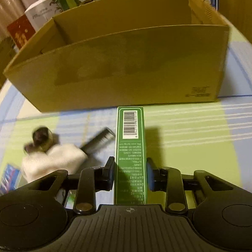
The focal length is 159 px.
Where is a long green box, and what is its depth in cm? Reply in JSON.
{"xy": [130, 146], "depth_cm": 13.6}
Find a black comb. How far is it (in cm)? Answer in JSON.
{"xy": [99, 141], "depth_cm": 23.4}
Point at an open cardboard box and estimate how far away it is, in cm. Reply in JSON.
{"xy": [131, 65], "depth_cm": 18.6}
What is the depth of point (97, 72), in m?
0.200
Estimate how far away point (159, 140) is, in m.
0.219
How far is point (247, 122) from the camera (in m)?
0.196
